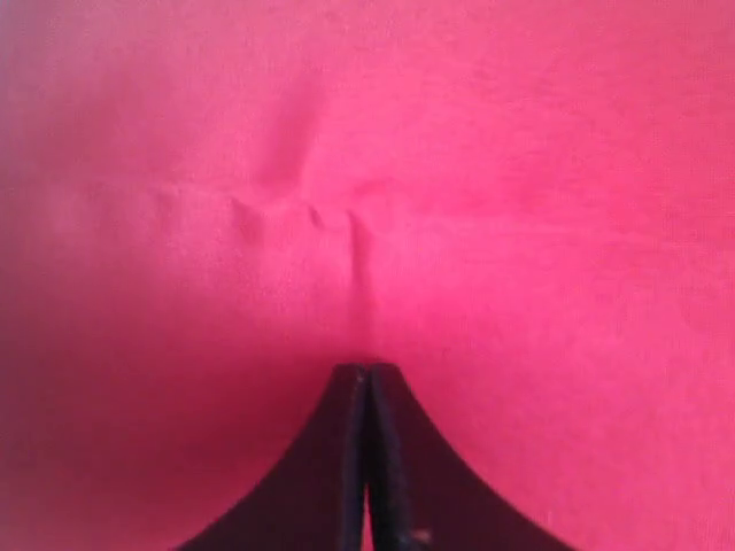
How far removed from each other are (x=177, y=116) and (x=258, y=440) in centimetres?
7.5

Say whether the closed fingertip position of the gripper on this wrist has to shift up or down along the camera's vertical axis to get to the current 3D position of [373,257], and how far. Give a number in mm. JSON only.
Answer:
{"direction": "up", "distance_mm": 31}

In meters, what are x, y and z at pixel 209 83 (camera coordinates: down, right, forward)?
(-0.039, -0.036, 0.131)

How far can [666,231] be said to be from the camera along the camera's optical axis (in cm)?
11.4

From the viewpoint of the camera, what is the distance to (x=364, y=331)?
0.398ft

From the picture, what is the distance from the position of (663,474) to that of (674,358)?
22 mm

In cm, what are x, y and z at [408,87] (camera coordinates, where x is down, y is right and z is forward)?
(-3.6, 0.9, 12.4)

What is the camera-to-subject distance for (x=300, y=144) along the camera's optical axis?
0.127m

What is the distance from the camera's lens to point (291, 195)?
0.126 meters

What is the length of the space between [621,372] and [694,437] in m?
0.018

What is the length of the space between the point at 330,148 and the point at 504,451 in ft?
0.242

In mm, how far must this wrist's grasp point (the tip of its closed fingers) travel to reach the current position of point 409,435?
33

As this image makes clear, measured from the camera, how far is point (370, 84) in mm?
125

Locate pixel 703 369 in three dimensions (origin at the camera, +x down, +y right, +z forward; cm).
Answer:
(2.2, 6.6, 11.1)

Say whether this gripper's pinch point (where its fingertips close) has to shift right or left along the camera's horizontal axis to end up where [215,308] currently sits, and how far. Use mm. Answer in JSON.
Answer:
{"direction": "left", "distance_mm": 33}

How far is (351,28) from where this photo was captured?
5.00 inches

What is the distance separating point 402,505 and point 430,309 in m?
0.054

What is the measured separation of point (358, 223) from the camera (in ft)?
0.403

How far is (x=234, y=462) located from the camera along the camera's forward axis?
12.3cm

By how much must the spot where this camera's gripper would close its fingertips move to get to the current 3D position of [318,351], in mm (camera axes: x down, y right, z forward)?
(-11, -9, 2)

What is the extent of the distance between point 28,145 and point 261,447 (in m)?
0.090

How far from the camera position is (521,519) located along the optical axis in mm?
68
